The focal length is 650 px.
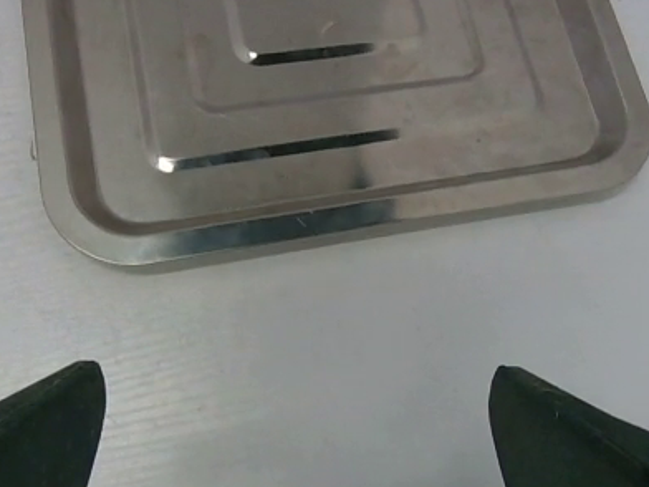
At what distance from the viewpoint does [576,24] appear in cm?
31.5

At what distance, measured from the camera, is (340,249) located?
0.265 metres

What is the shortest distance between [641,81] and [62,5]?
0.866 ft

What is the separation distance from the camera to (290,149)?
27.6 cm

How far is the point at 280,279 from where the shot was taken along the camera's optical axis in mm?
257

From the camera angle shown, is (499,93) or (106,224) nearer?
(106,224)

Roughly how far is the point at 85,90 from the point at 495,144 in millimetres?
176

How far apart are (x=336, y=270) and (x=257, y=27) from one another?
0.383ft

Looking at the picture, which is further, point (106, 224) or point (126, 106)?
point (126, 106)

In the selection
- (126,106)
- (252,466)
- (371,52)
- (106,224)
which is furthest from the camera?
(371,52)

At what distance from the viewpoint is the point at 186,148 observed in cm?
27.0

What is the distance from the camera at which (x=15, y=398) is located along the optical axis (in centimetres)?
11.4

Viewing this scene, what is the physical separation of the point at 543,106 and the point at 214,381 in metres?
0.188

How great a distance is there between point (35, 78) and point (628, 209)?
10.16 inches

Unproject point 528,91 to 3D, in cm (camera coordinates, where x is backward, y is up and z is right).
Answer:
(-30.0, 6.7, 9.1)

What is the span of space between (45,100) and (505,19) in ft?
0.684

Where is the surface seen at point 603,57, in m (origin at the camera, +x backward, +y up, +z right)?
(-0.307, 0.085, 0.127)

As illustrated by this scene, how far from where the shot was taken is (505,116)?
0.294m

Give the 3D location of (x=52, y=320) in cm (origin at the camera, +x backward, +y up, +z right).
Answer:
(-24.1, -2.9, -10.3)

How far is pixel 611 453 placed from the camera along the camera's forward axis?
0.090 meters

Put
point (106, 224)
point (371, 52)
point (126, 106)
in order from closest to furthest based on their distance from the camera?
1. point (106, 224)
2. point (126, 106)
3. point (371, 52)

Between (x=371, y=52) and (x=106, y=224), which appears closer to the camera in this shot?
(x=106, y=224)

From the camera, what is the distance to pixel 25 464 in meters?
0.103
